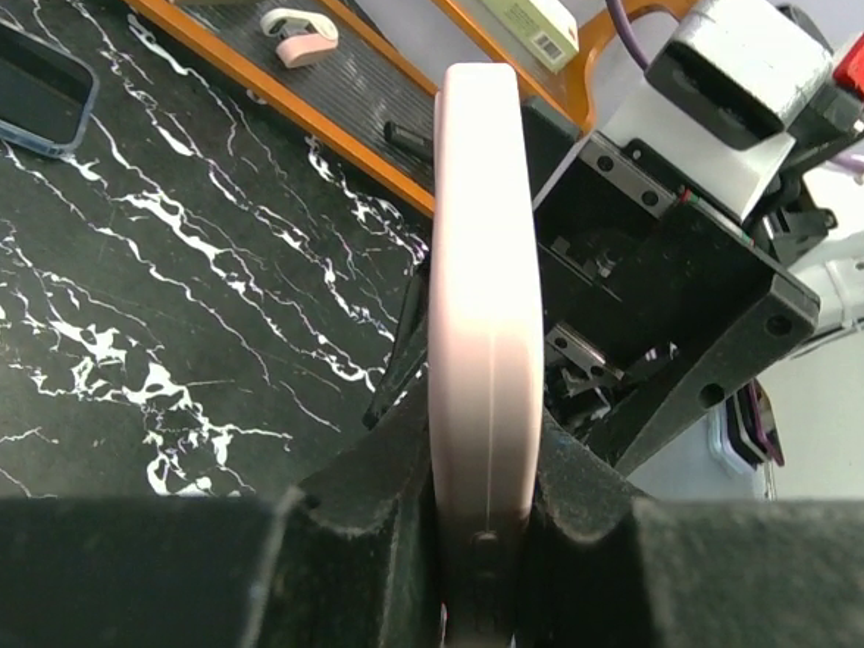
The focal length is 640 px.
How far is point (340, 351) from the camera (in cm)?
46.4
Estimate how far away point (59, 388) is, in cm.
31.5
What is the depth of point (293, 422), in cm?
41.0
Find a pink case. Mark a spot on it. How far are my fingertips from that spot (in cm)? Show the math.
Where the fingertips would meet: pixel (475, 377), depth: about 14.9 cm
Pink case: pixel (484, 281), depth: about 6.9 cm
Ahead = object depth - fingertip depth = 6.9 - 14.9 = -8.0 cm
Right of the fingertips: about 0.2 cm
Down from the fingertips: about -2.0 cm
Distance = sqrt(ahead^2 + right^2 + down^2) = sqrt((-8.0)^2 + 0.2^2 + (-2.0)^2) = 8.2 cm
